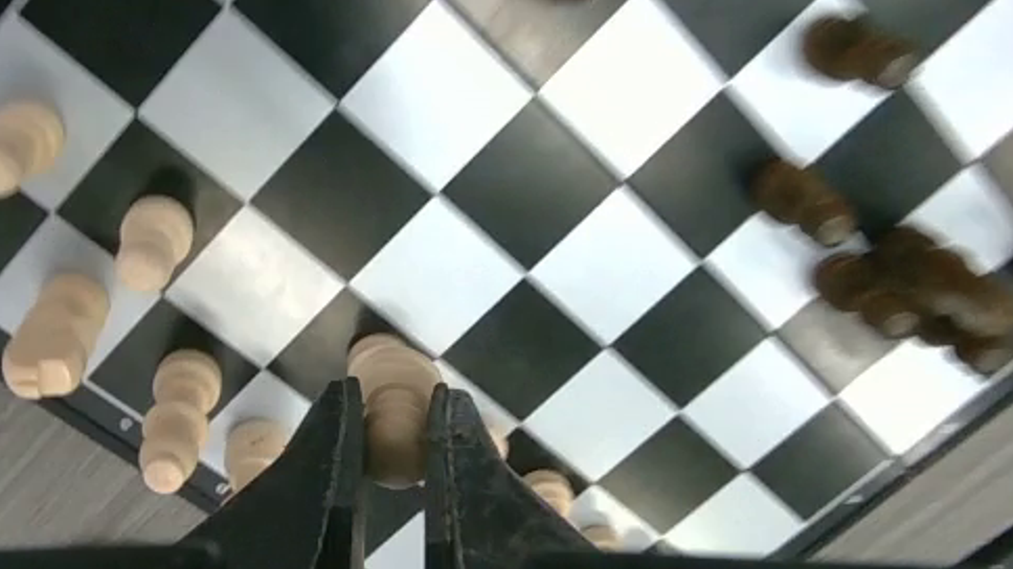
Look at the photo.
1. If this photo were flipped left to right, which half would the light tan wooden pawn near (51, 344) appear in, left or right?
right
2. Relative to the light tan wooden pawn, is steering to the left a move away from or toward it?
toward
